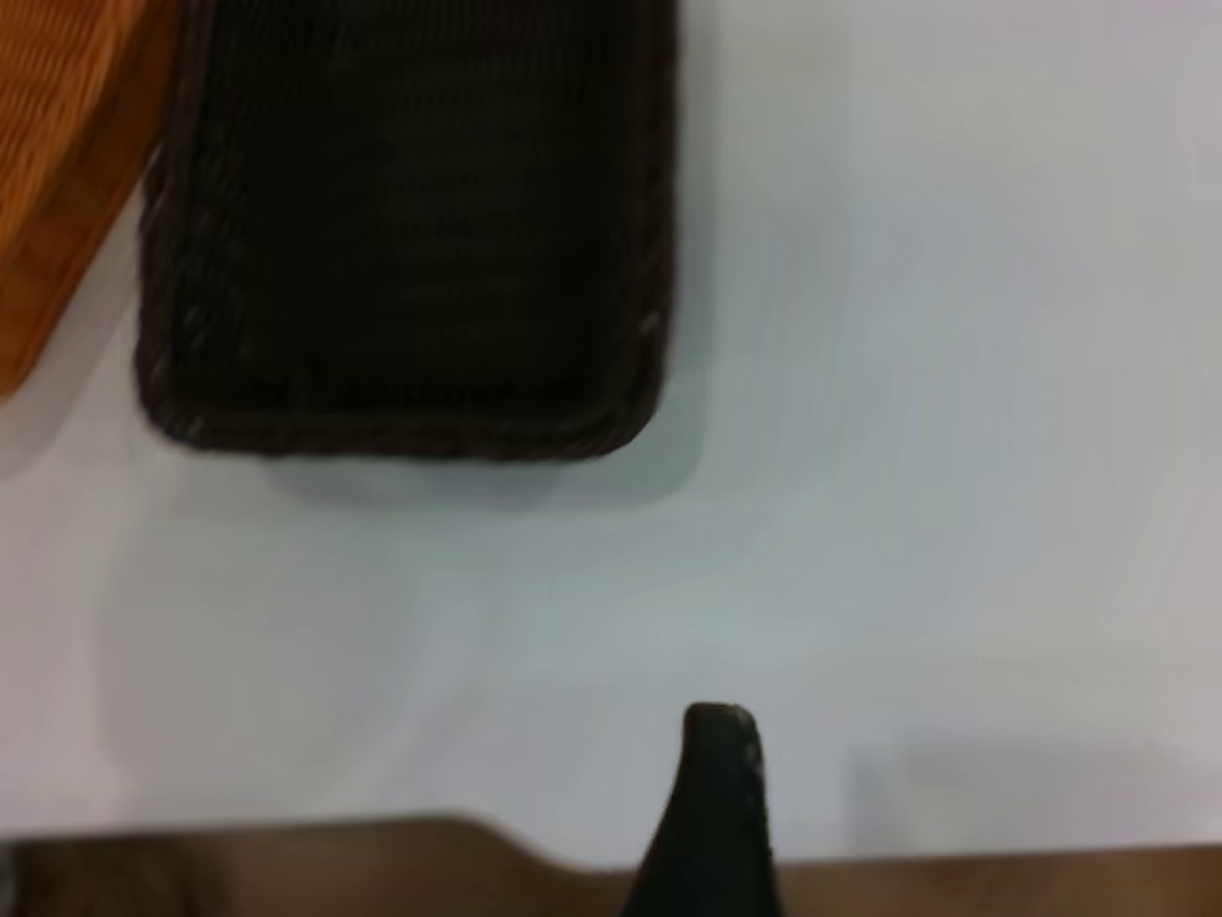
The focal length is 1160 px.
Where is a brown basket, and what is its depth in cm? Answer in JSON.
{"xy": [409, 228], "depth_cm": 54.2}
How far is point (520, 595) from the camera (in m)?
0.49
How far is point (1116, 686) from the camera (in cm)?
44.3
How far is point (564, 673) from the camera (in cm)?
48.4
